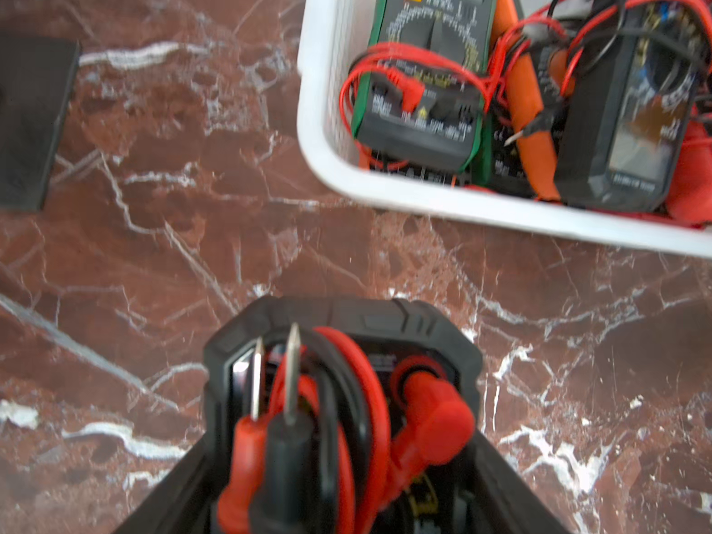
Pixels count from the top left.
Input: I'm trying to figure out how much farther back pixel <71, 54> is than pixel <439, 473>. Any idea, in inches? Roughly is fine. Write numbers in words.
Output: Seven inches
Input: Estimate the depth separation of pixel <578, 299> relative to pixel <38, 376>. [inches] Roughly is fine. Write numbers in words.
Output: Three inches
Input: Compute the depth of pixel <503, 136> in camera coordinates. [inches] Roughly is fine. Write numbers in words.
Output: Ten inches
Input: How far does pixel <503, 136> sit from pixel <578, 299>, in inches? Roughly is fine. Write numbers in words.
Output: Six inches
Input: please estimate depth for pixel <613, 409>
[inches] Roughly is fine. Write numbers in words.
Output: Eleven inches
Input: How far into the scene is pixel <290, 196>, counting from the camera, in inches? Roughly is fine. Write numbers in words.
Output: Ten inches
